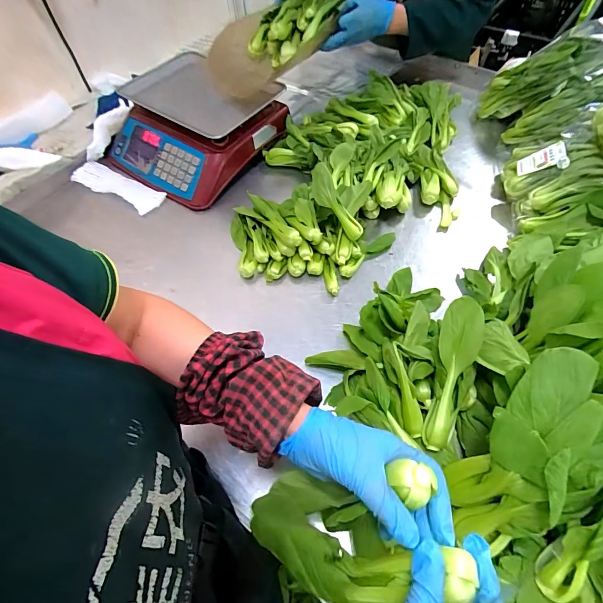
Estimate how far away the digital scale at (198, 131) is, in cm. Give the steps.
Endpoints: (118, 87), (267, 144)
True size: about 37.1 cm
Size in the image = sqrt((267 - 118)^2 + (144 - 87)^2) = 160 px
Focal length: about 370 px
Distance from the camera = focal length * true size / size in the image = 370 * 37.1 / 160 = 85.8 cm
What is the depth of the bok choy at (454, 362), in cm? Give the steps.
Endpoints: (467, 296), (442, 449)
True size: about 20.2 cm
Size in the image = sqrt((467 - 442)^2 + (449 - 296)^2) = 155 px
Distance from the camera = focal length * true size / size in the image = 370 * 20.2 / 155 = 48.2 cm
